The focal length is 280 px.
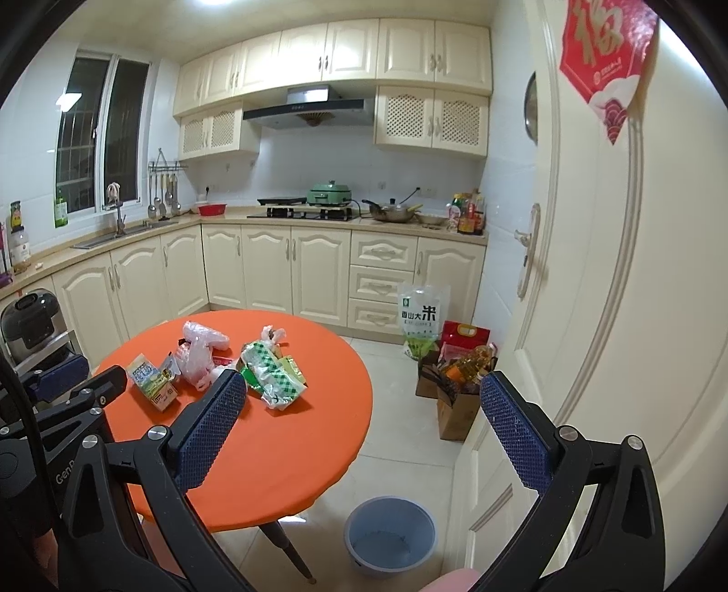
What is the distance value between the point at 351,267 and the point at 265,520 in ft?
5.410

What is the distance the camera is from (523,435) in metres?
0.071

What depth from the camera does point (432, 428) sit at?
4.054 ft

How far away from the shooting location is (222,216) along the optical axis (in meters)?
2.018

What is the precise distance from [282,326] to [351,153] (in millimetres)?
1907

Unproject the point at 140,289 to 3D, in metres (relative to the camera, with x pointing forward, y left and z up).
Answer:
(1.472, 1.499, 0.024)

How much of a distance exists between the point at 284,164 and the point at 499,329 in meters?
2.151

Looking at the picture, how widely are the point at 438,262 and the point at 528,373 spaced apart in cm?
119.0

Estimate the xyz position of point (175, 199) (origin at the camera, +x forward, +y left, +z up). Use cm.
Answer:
(215.3, 177.5, 89.0)

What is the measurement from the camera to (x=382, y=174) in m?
2.112

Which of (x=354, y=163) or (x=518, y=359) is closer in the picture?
(x=518, y=359)

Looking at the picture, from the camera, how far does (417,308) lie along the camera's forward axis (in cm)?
169.5

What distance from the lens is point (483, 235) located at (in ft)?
5.342

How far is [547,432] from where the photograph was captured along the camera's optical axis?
0.215 feet

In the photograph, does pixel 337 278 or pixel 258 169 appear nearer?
pixel 337 278

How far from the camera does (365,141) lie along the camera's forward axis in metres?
2.048

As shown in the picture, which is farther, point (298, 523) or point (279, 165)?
point (279, 165)
